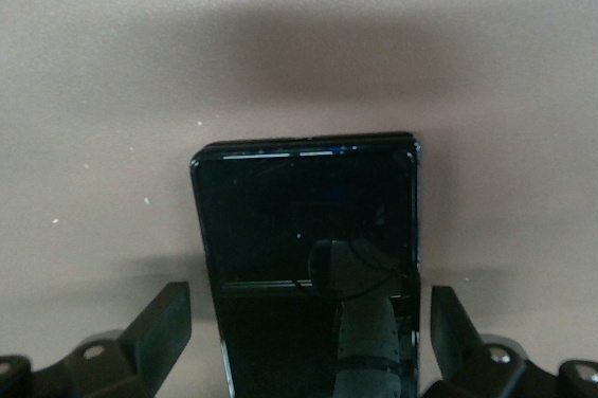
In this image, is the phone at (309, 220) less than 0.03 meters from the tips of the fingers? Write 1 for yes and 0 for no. 0
